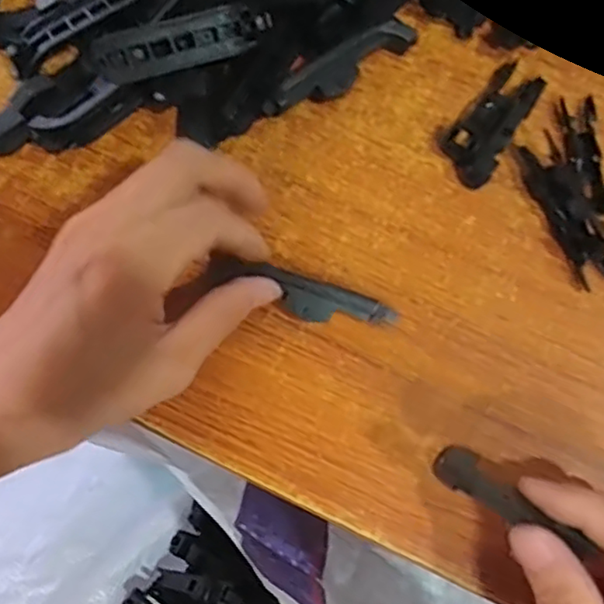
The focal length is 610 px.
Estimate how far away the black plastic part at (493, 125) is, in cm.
27.0
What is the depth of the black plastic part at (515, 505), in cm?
20.5
